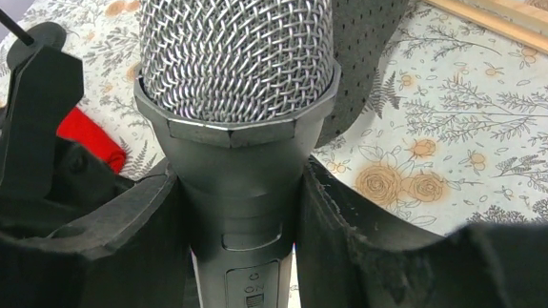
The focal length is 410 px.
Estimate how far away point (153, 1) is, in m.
0.087
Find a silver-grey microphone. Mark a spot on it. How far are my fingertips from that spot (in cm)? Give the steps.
Where the fingertips would meet: at (241, 155), depth ≈ 14.9 cm
Silver-grey microphone: at (235, 88), depth ≈ 8.7 cm
Ahead = object depth − fingertip depth = 8.7 − 14.9 = -6.2 cm
Right of the fingertips ≈ -0.1 cm
Down from the fingertips ≈ -2.2 cm
Distance = √(ahead² + right² + down²) = √((-6.2)² + (-0.1)² + (-2.2)²) = 6.6 cm
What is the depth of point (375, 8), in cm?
36.5
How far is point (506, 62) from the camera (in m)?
0.404
